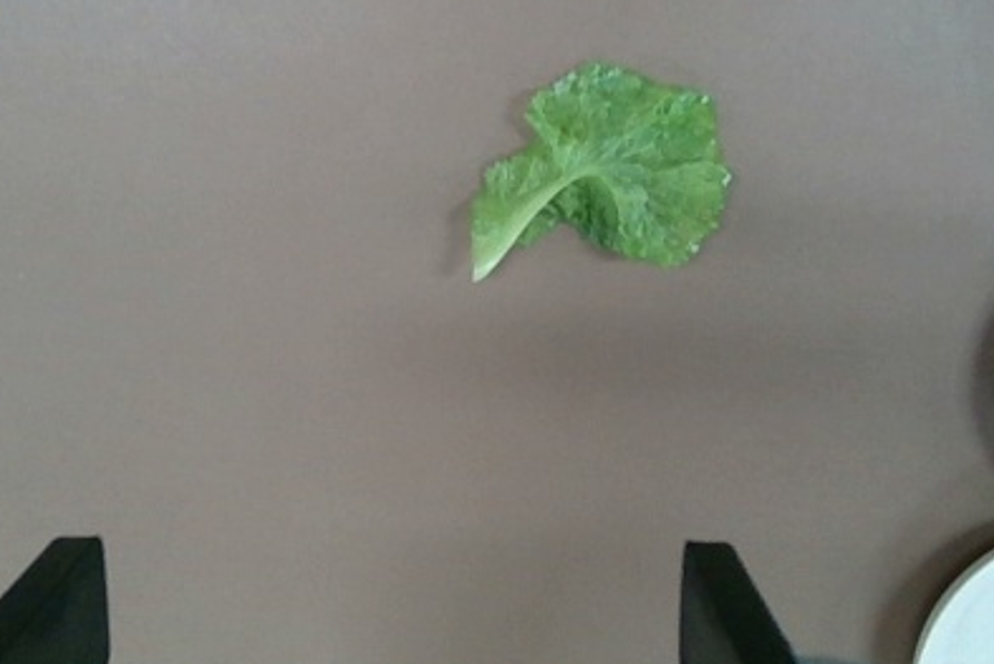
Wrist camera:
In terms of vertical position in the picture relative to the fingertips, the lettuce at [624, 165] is further up.
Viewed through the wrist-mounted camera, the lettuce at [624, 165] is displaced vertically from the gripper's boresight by 6.2 centimetres up.
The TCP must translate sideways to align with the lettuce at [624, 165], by 11.1 centimetres right.
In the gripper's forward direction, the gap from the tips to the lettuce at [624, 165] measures 42.8 centimetres.
